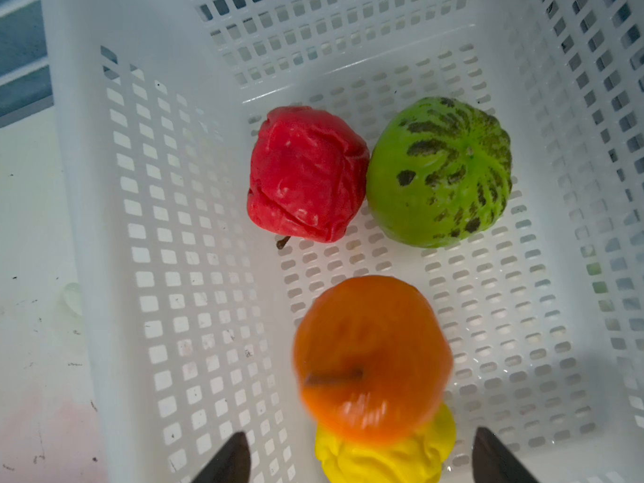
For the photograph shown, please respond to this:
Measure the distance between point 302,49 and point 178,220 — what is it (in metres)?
0.137

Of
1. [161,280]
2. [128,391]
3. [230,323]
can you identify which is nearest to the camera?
[128,391]

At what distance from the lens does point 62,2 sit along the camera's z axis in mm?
159

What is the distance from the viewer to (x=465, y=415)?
194mm

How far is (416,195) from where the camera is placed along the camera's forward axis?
0.485 feet

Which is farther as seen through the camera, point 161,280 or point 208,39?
point 208,39

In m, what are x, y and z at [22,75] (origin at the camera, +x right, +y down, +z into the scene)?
(-0.227, -0.117, 0.272)

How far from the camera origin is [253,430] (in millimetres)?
177

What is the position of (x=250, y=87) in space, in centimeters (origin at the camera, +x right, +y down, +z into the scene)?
(-5.2, -10.7, 25.1)

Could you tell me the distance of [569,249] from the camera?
19.5cm

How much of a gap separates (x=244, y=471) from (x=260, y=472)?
0.333ft

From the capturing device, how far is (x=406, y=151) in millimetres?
149

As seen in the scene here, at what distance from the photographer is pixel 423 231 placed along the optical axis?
0.155 metres

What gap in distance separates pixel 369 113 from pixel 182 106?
0.123 metres

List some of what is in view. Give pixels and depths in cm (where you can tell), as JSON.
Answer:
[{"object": "blurred orange fruit", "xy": [371, 355]}, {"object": "red fruit", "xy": [305, 175], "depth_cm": 16.4}, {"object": "white basket", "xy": [82, 213], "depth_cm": 13.9}]

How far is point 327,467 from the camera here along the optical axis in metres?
0.153

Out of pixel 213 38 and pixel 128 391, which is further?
pixel 213 38

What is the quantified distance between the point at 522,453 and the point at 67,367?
1.094 ft
